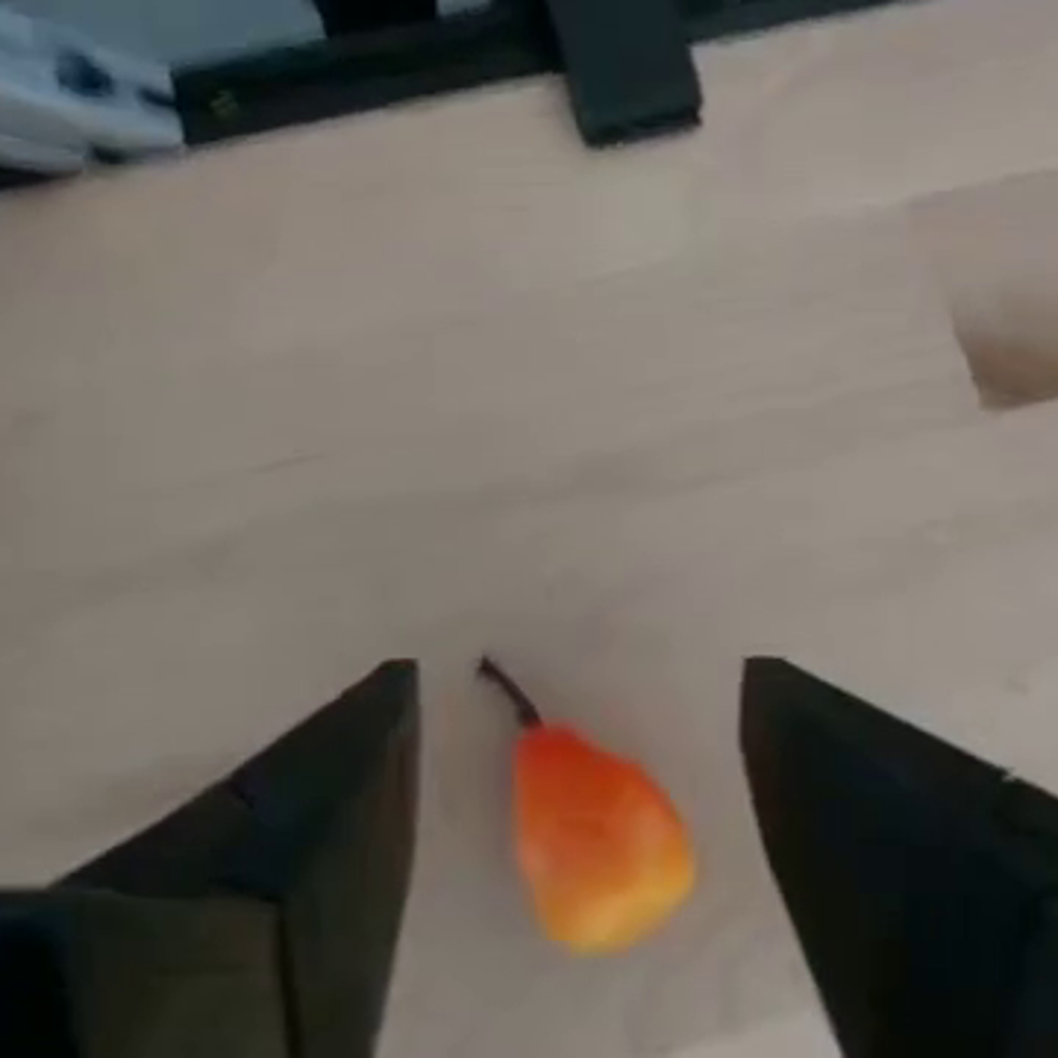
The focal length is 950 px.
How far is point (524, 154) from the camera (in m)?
0.199
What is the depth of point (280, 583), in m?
0.177
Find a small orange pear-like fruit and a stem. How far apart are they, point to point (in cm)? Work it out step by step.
Small orange pear-like fruit: pixel (603, 841), depth: about 14.8 cm
Stem: pixel (492, 674), depth: about 17.5 cm
Difference in the image plane: about 2.8 cm
Depth difference = 17.5 - 14.8 = 2.7 cm
Straight-line distance = sqrt(difference in the image plane^2 + depth difference^2) = sqrt(2.8^2 + 2.7^2) = 3.9 cm
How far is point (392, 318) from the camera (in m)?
0.189
